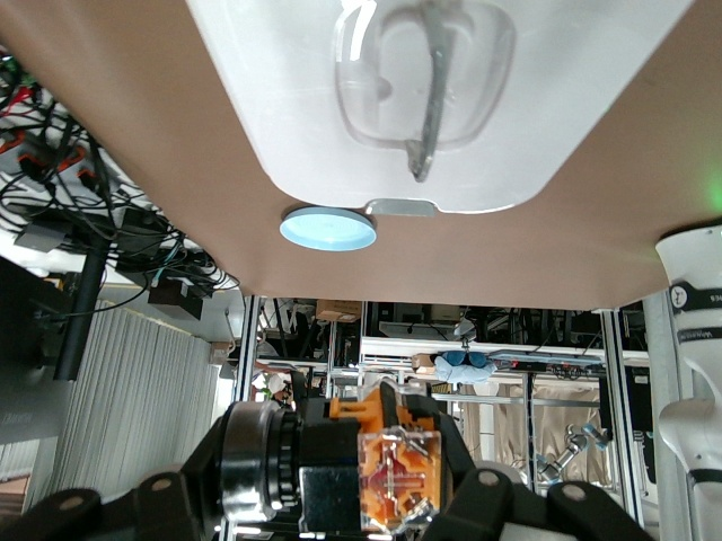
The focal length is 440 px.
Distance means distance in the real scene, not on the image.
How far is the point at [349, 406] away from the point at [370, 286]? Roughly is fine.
Approximately 1157 millimeters.
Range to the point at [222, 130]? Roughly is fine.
Roughly 565 millimeters.
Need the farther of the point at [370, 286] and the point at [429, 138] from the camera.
I'd go with the point at [370, 286].
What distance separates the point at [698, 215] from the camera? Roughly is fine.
That's 739 millimeters.
